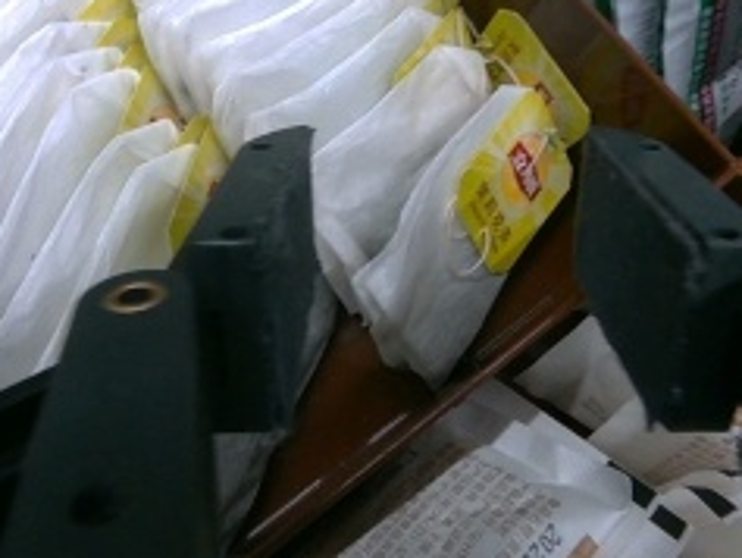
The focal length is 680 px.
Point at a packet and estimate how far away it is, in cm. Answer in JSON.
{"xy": [489, 189], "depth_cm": 13.2}
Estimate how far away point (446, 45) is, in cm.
14.2
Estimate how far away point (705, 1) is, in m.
0.133
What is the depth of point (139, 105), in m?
0.129
